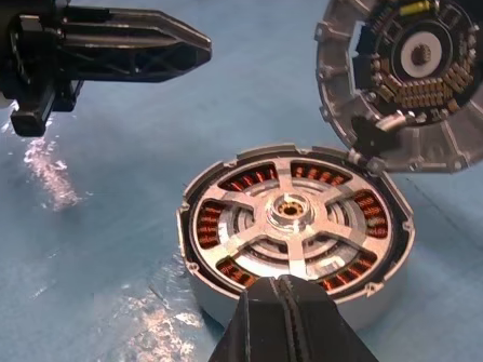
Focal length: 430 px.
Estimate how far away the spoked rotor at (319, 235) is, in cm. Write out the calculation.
Actual size ≈ 9.3 cm
Opposite edges: (178, 232), (414, 238)
Size in pixels = √((414 - 178)² + (238 - 232)²) = 236 px
Distance from the camera = focal length · actual size / size in pixels = 430 · 9.3 / 236 = 16.9 cm
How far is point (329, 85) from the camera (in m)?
0.194
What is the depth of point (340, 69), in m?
0.187
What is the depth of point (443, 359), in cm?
16.1
